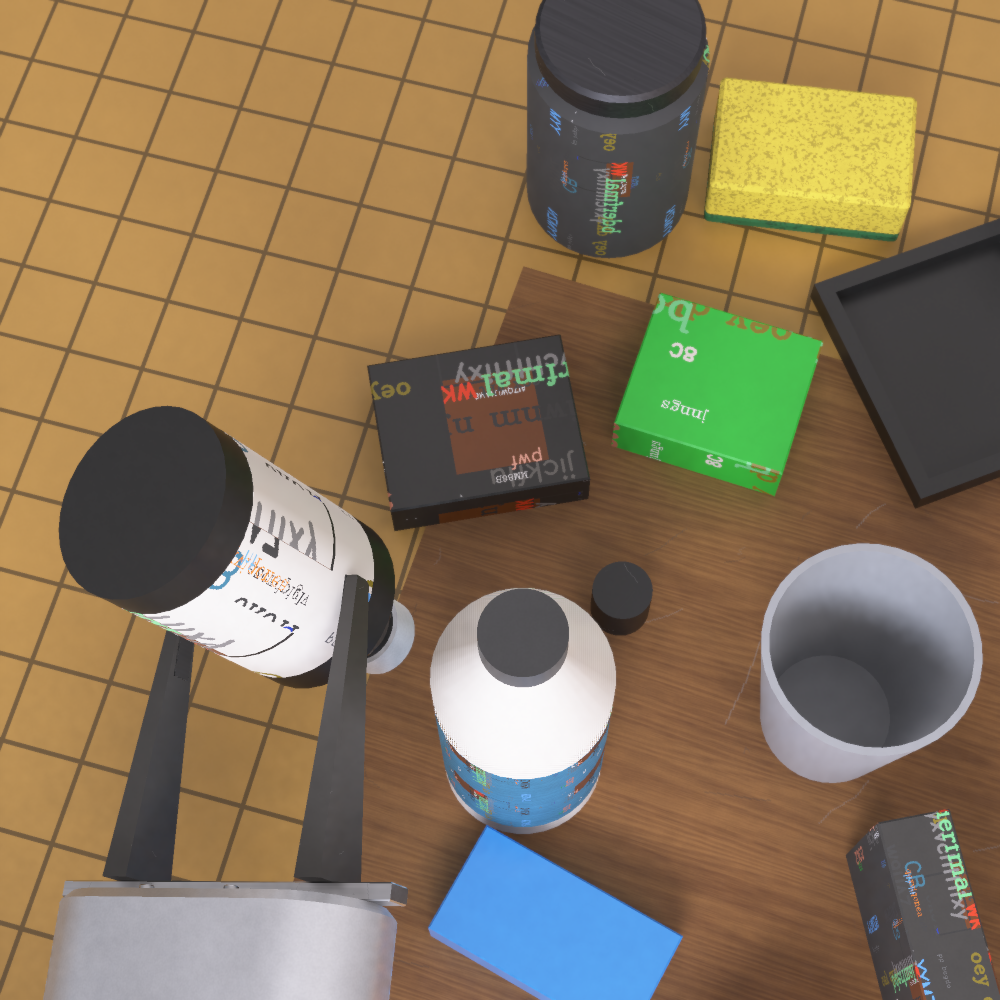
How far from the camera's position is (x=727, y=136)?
0.827m

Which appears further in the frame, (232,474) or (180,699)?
(180,699)

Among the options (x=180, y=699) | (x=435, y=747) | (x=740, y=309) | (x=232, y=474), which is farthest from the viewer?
(x=740, y=309)

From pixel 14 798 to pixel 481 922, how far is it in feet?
0.665

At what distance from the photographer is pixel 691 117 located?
0.755 meters

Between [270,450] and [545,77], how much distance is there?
0.204m

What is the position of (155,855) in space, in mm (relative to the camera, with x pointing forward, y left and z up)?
(634, 119, -123)

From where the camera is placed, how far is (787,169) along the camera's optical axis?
0.820 m

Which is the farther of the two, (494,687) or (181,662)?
(181,662)

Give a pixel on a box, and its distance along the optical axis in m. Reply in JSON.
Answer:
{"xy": [478, 432], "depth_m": 0.785}

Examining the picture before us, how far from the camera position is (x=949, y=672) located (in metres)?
0.692

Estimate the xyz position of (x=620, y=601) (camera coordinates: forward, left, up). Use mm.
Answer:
(758, -50, -42)

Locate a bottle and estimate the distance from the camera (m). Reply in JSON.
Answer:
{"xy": [224, 548], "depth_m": 0.579}

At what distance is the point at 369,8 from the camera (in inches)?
35.14

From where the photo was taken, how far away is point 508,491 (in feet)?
2.545

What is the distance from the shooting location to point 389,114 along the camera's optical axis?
871mm

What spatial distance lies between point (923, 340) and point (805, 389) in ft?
0.236

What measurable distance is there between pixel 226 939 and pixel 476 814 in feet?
0.613

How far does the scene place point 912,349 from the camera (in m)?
0.821
